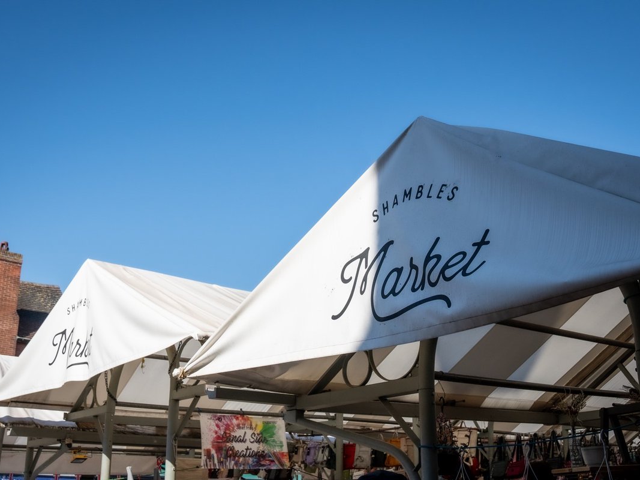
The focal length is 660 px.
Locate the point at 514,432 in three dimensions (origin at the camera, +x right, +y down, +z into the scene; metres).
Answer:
(2.68, 2.66, 9.09)

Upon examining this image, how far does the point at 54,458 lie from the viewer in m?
9.60

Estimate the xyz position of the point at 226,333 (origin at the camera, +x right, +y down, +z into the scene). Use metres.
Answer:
(-0.58, 0.58, 4.05)

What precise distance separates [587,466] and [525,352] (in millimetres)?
1568

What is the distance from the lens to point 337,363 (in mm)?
5142

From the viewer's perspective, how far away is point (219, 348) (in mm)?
4028

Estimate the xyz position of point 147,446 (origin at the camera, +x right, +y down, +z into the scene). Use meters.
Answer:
(-2.66, 3.17, 10.07)

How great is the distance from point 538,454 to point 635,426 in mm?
984

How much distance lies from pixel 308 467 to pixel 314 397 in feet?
18.2

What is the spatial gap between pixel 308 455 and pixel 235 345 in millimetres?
6912

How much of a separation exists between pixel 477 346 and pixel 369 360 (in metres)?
1.16

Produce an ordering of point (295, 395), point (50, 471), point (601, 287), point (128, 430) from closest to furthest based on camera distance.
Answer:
point (601, 287) < point (295, 395) < point (128, 430) < point (50, 471)

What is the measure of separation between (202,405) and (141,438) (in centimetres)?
101

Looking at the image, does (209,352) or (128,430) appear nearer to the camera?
(209,352)

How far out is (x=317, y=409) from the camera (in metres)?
5.41

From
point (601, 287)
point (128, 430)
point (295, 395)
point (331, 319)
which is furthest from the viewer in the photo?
point (128, 430)

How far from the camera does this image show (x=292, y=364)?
4853 millimetres

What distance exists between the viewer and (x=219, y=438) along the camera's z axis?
6294 millimetres

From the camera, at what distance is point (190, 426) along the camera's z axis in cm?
992

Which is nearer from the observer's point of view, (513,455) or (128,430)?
(513,455)

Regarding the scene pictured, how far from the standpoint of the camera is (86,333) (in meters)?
6.48

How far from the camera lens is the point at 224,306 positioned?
771 centimetres
